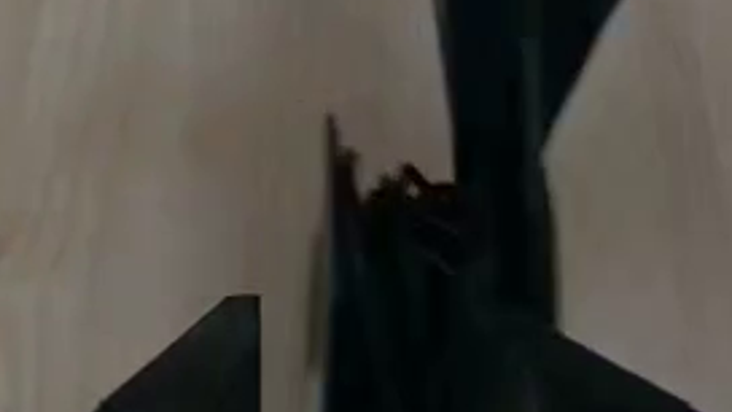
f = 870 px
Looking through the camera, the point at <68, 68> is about 8 inches away.
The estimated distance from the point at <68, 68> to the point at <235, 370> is 6 inches.
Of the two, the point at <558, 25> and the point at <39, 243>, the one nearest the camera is the point at <558, 25>.
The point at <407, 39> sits 9 inches from the camera.
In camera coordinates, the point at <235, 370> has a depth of 3 inches.
